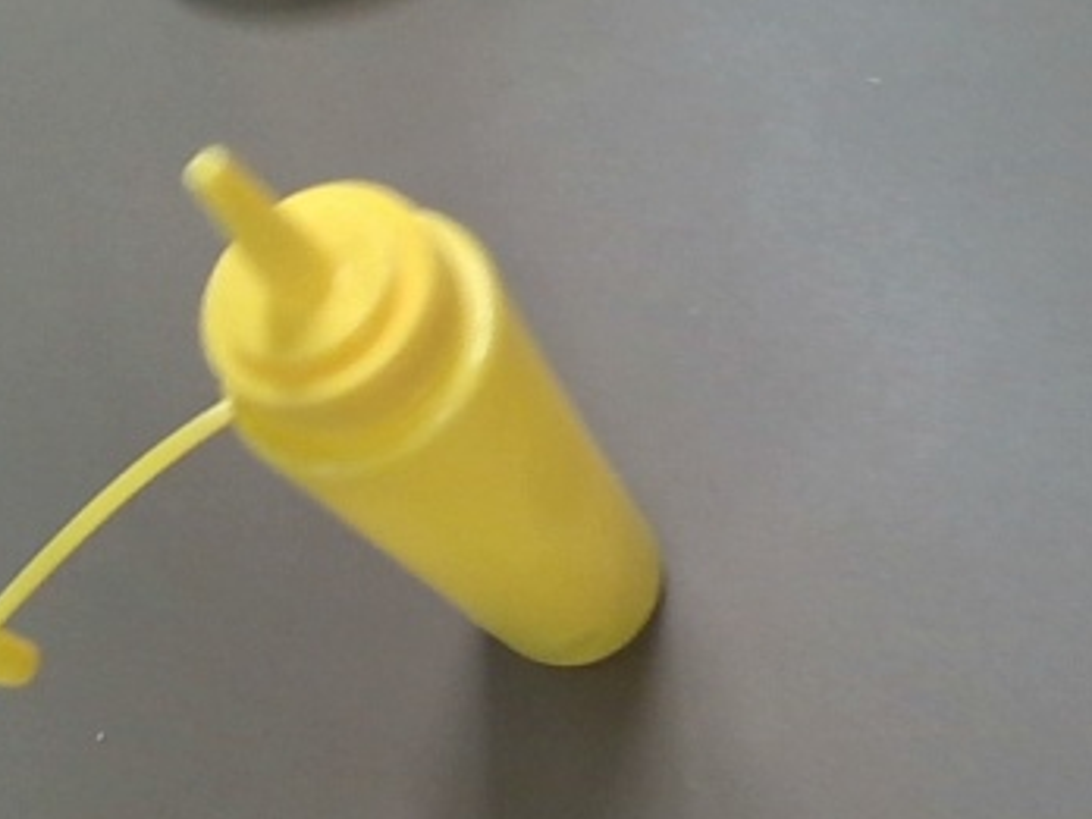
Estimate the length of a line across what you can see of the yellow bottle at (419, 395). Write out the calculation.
True span ~ 4.6 cm
Opposite edges: (285, 475), (528, 331)
Span in the image = sqrt((528 - 285)**2 + (475 - 331)**2) = 282 px
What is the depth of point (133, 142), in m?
0.423
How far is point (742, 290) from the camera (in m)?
0.326
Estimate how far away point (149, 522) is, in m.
0.358
